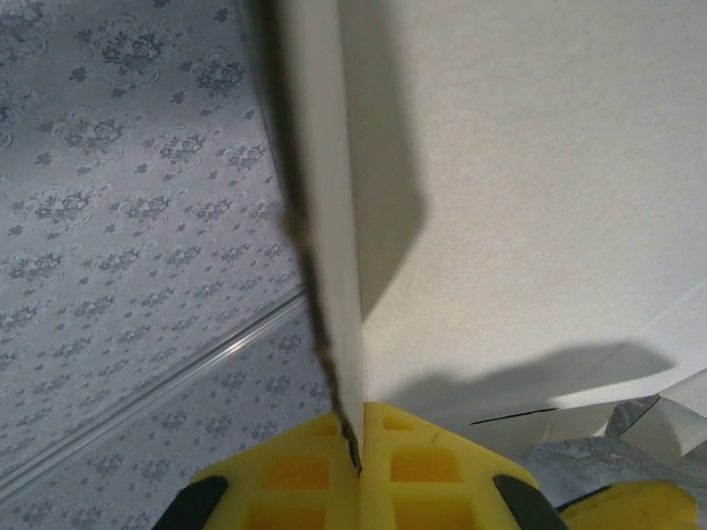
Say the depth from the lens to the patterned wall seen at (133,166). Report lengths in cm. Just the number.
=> 44.0
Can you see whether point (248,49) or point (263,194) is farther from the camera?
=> point (263,194)
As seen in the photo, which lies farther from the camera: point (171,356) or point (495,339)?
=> point (171,356)
